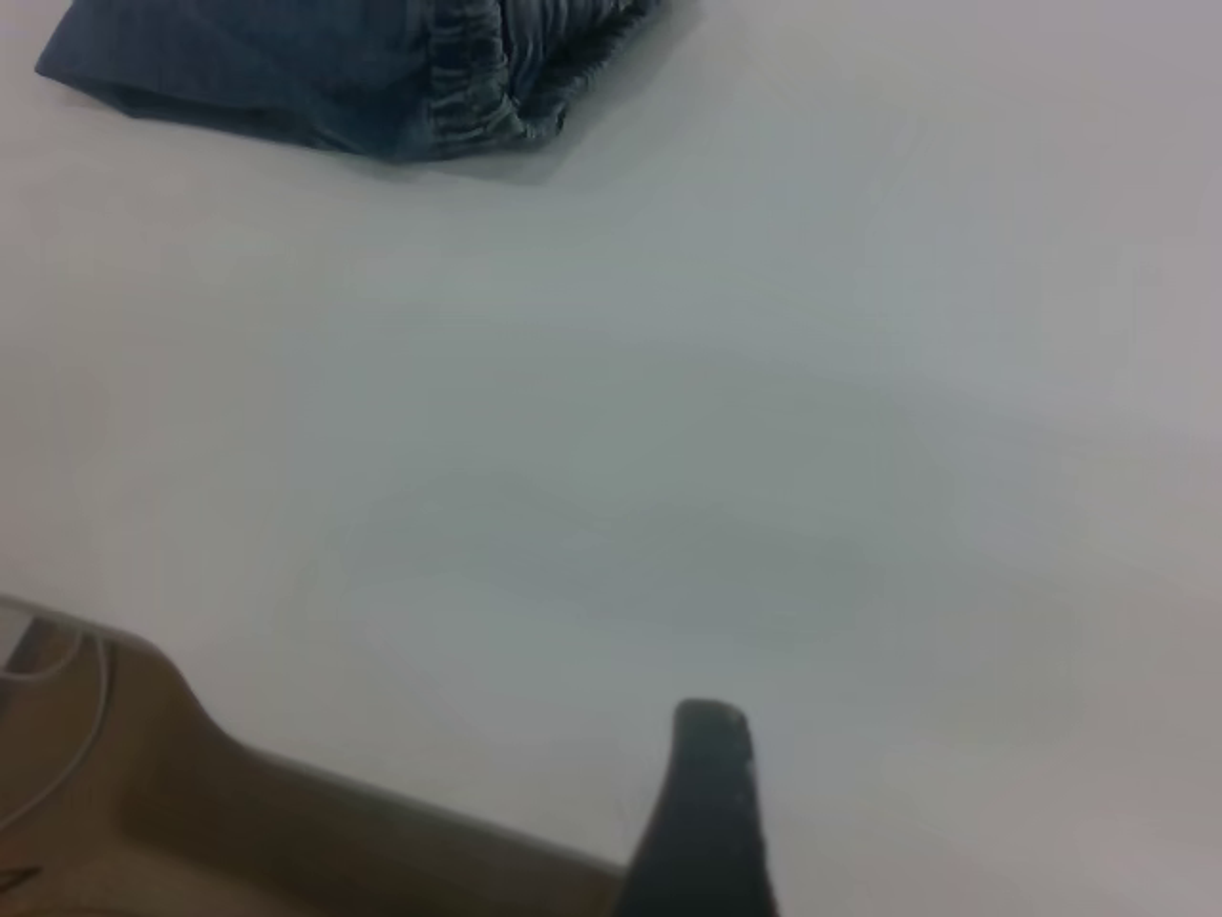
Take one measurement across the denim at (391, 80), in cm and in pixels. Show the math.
True size ~ 27.6 cm
Endpoints: (58, 80), (590, 80)
Size in pixels = 590 - 58 = 532 px
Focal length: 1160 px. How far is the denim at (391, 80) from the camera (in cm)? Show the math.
Depth = focal length * true size / size in pixels = 1160 * 27.6 / 532 = 60.2 cm
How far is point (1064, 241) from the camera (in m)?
0.517
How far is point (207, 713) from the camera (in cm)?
43.6
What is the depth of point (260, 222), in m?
0.551
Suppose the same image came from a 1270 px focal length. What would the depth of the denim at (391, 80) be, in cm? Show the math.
Depth = focal length * true size / size in pixels = 1270 * 27.6 / 532 = 65.9 cm
